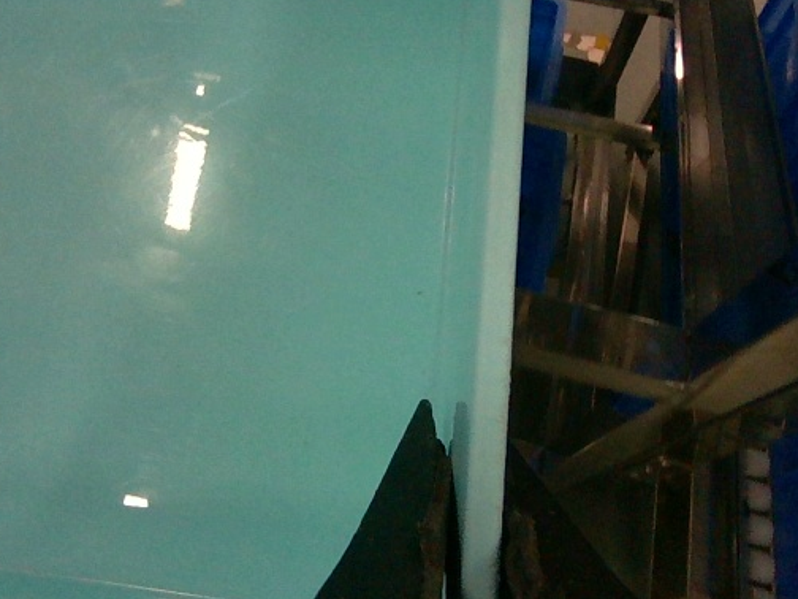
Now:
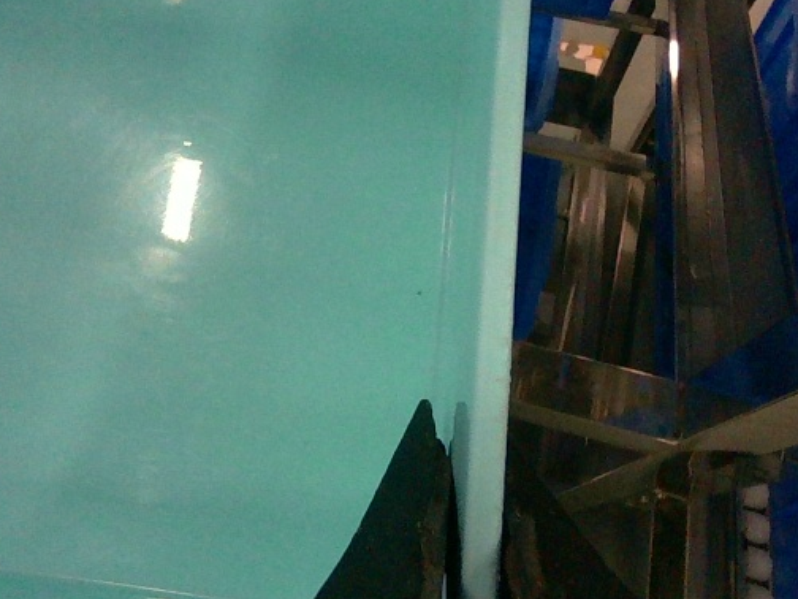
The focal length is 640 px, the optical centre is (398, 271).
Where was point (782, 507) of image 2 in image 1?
[783, 474]
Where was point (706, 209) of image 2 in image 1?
[710, 176]
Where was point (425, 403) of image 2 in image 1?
on the gripper
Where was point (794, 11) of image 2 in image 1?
out of view
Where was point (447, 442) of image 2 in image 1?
on the gripper
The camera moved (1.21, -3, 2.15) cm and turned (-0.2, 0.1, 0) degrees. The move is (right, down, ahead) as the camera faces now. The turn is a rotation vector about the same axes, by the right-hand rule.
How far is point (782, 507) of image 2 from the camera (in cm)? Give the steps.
In image 1: (783, 474)
Lens distortion: small
Corrected for the turn = (783, 474) rotated by (0.2, -0.1, 0) degrees = (781, 471)
Disparity in y = 471 - 507 = -36 px
Pixels from centre = 471 - 271 = 200 px
Depth = (focal length * move down - pixels from centre * move ahead) / disparity = (640 * (-3) - 200 * 2.15) / (-36) = (-1920 - 430) / (-36) = -2350 / (-36) = 65.3 cm
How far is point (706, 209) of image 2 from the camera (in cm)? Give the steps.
In image 1: (710, 176)
Lens distortion: small
Corrected for the turn = (710, 176) rotated by (0.2, -0.1, 0) degrees = (709, 174)
Disparity in y = 174 - 209 = -35 px
Pixels from centre = 174 - 271 = -97 px
Depth = (focal length * move down - pixels from centre * move ahead) / disparity = (640 * (-3) - (-97) * 2.15) / (-35) = (-1920 - (-208.55)) / (-35) = -1711.45 / (-35) = 48.9 cm
